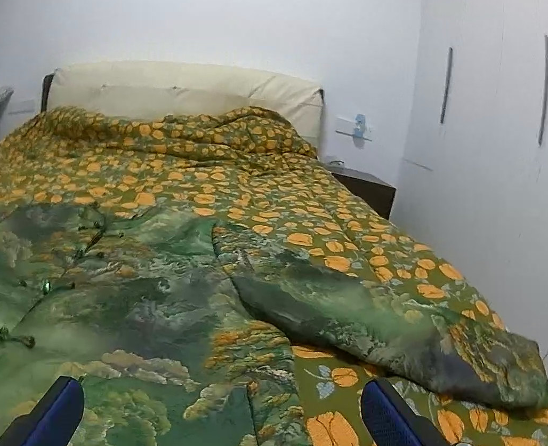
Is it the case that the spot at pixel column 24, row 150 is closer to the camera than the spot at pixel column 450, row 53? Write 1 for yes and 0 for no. 1
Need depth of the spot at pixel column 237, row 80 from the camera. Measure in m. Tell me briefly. Somewhere near 1.80 metres.
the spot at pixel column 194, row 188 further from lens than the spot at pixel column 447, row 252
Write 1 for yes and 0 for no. 0
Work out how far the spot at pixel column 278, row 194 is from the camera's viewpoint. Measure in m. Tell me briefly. 0.99 metres.
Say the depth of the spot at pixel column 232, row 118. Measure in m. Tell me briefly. 1.67 metres.
